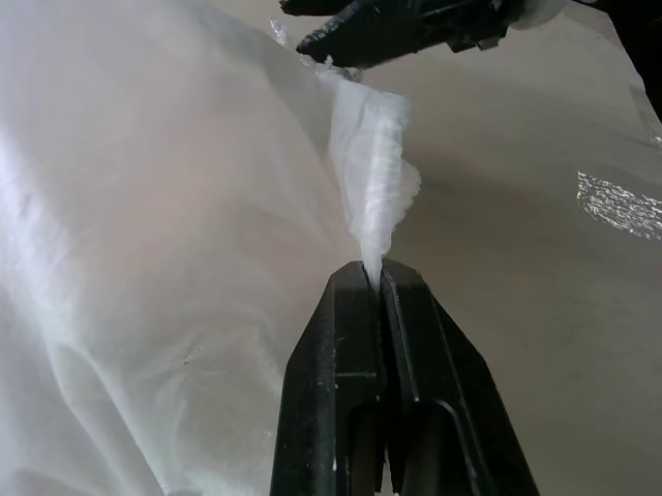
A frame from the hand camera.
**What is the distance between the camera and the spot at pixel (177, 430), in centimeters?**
9.2 centimeters.

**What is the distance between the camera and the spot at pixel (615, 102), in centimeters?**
33.1 centimeters.

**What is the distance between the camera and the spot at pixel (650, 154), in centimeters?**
29.6 centimeters.

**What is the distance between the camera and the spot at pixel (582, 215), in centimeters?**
23.5 centimeters.

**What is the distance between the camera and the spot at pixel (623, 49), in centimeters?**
42.0 centimeters.

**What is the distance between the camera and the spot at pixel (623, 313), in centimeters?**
19.1 centimeters.

